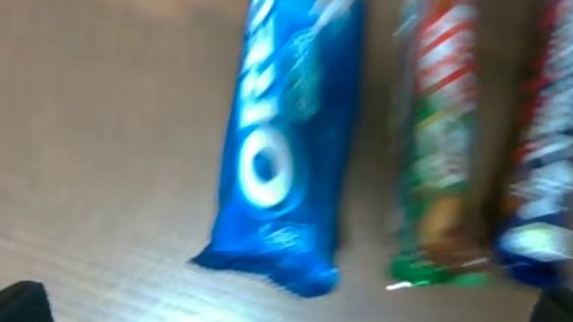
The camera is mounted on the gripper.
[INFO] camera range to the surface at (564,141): 19.2 cm
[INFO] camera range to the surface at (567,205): 19.2 cm
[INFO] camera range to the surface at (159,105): 23.3 cm
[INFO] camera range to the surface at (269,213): 19.3 cm
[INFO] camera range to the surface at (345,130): 20.2 cm
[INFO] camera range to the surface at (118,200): 23.2 cm
